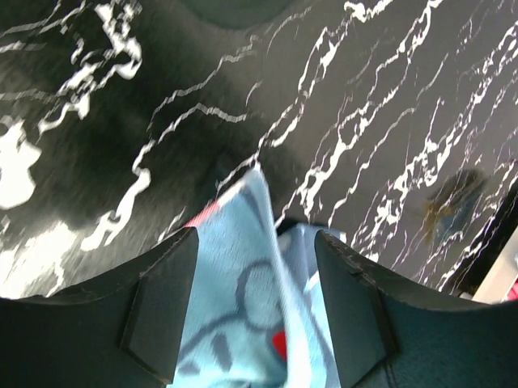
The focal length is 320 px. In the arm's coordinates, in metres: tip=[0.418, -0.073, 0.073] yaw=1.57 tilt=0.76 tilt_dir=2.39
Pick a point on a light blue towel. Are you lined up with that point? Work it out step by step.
Light blue towel: pixel (256, 293)
Where the gripper would land, going straight down: (203, 199)
Gap right in the picture ≈ 0.022 m
Gap up in the picture ≈ -0.061 m
Picture right, in the arm's axes = (cos(yaw), sin(yaw)) = (cos(1.57), sin(1.57)) = (0.001, 1.000)
Picture up, in the arm's axes = (-sin(yaw), cos(yaw)) = (-1.000, 0.001)
Move = gap right × picture right + gap up × picture up = 0.022 × (0.001, 1.000) + (-0.061) × (-1.000, 0.001) = (0.061, 0.022) m
Goal = tip + move = (0.418, -0.073) + (0.061, 0.022) = (0.479, -0.051) m
Distance to move = √(0.061² + 0.022²) = 0.065 m
Lined up (within 0.02 m)? 0.065 ≥ 0.02, so no
